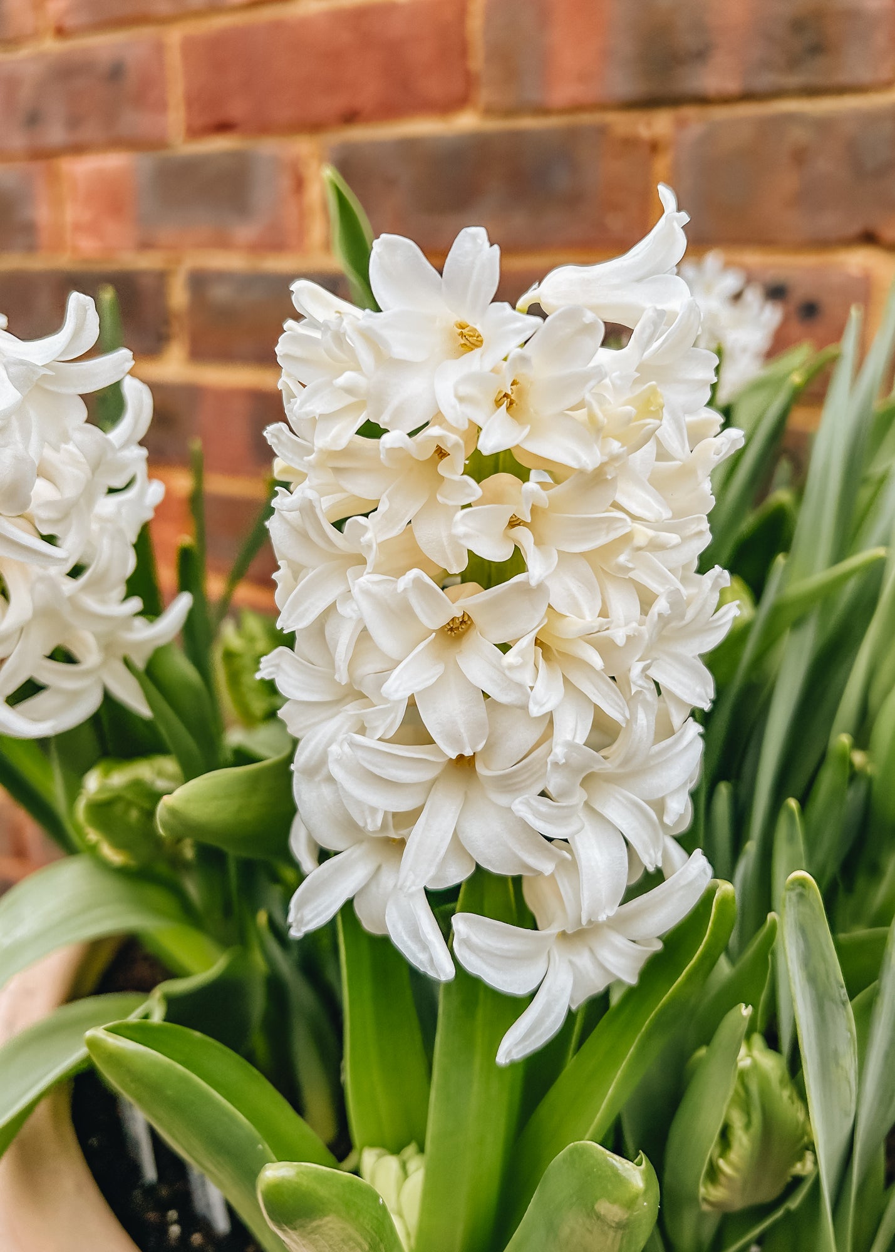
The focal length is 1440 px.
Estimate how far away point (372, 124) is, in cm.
88.3
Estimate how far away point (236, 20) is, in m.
0.91
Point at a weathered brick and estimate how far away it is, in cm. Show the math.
Position in the image: (508, 184)
Edges: (347, 179), (653, 189)
Apparent size = sqrt((653 - 347)^2 + (189 - 179)^2) = 306 px
Actual size: about 18.0 cm
Distance = focal length * actual size / apparent size = 1440 * 18.0 / 306 = 84.7 cm
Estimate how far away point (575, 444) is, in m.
0.39
